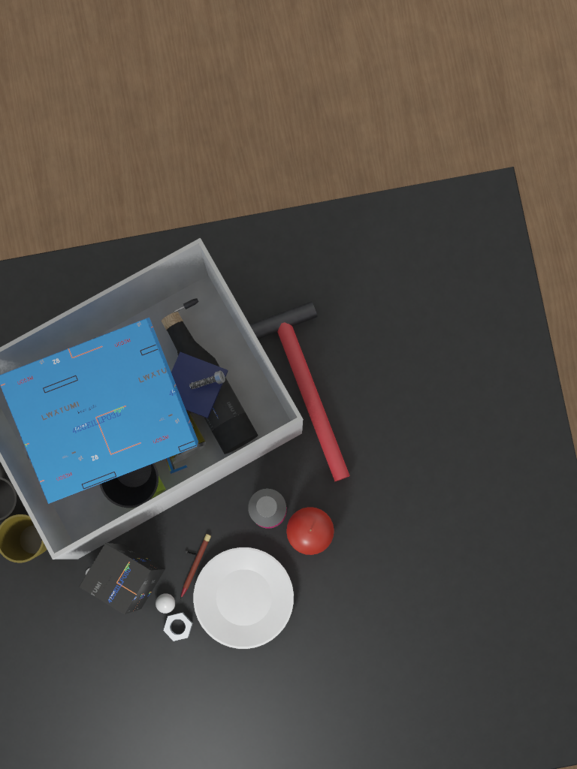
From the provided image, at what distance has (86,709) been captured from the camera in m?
2.038

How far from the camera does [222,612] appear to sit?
2.052m

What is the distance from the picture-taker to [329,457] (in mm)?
2063

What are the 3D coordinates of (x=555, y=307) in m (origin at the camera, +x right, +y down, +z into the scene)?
(0.605, -0.174, 3.012)

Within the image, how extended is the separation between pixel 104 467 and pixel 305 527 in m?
0.330

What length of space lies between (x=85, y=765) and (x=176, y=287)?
2.452ft

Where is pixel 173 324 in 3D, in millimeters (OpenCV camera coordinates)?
(-179, -93, 2067)

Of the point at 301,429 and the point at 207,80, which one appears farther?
the point at 207,80

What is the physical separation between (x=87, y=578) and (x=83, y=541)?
0.174ft

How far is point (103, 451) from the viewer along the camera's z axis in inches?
73.65

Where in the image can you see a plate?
[243,598]

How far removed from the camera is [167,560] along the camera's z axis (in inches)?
81.35

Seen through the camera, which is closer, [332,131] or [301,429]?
[301,429]

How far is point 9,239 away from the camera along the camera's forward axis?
3036 millimetres

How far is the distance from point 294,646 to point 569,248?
1368 millimetres

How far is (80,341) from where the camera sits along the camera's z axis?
82.01 inches

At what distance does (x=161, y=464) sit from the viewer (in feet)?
6.833

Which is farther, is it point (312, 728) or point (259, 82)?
point (259, 82)

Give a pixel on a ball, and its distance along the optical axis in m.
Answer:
(165, 603), 2.028 m
